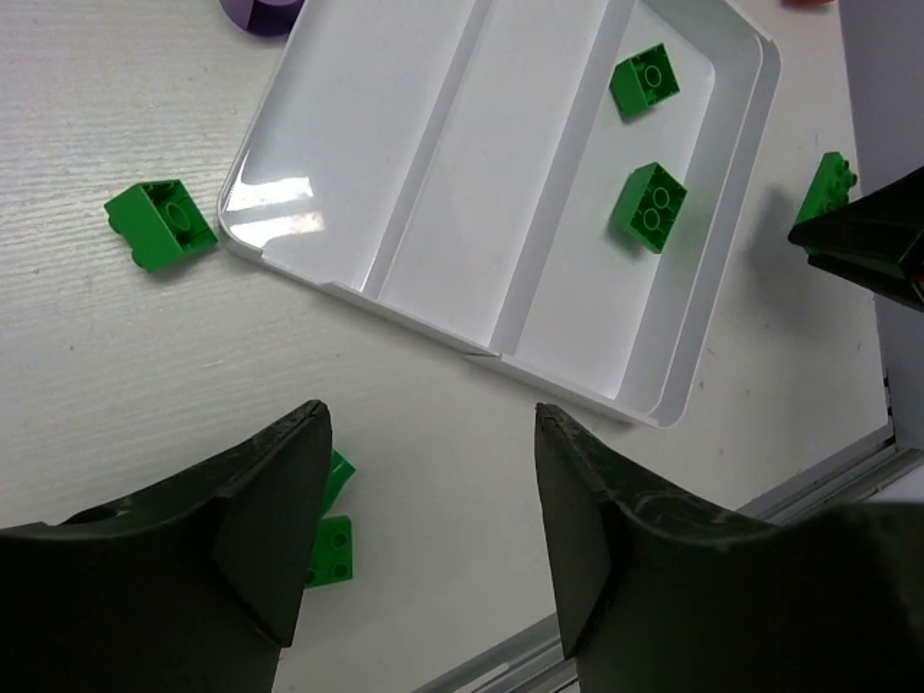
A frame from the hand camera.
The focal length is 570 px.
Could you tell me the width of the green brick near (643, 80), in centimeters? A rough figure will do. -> Roughly 4 cm.
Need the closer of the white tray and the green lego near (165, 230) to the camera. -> The green lego, by the look of it.
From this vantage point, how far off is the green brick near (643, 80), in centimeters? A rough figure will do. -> Roughly 35 cm.
